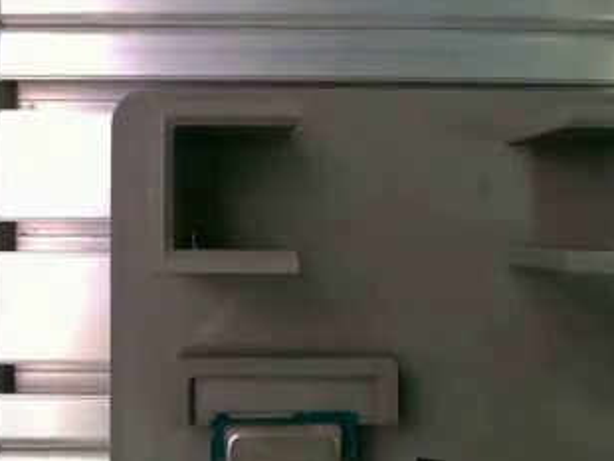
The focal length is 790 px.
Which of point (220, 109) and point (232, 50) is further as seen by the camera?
point (232, 50)

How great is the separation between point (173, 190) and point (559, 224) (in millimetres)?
110

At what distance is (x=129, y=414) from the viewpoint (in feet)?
0.694

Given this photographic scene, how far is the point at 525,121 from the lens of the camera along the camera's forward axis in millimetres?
215

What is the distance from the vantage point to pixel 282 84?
0.221 m

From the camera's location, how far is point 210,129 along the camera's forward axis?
0.185 metres

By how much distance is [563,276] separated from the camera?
223 millimetres

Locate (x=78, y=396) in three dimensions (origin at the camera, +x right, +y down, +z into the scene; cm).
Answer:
(-6.4, 4.7, 21.7)

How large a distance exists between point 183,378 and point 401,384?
60mm

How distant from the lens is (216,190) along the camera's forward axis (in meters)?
0.213

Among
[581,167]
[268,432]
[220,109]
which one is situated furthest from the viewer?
[581,167]

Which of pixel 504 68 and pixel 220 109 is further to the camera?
pixel 504 68

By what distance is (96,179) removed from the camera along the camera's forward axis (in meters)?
0.216

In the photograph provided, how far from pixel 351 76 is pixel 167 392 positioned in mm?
102

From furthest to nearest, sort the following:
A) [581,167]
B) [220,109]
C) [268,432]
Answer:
[581,167] → [268,432] → [220,109]

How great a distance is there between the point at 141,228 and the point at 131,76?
4.4cm

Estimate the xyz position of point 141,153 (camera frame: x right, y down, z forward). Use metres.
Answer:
(-0.045, -0.021, 0.211)

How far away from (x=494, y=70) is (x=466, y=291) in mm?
63

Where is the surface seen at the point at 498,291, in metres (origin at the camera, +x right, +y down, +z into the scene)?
(0.052, 0.017, 0.221)

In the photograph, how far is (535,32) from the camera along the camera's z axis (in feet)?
0.751

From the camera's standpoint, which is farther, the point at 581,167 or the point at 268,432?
the point at 581,167

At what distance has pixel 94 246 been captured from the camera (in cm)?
21.9
